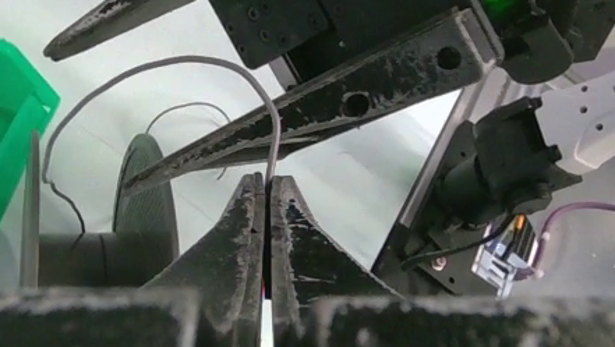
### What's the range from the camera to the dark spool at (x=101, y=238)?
0.338 meters

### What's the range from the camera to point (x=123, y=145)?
0.505 meters

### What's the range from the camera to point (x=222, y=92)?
0.570 meters

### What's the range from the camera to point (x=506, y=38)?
0.293 meters

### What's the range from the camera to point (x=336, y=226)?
0.564 meters

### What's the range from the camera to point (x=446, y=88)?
0.187 meters

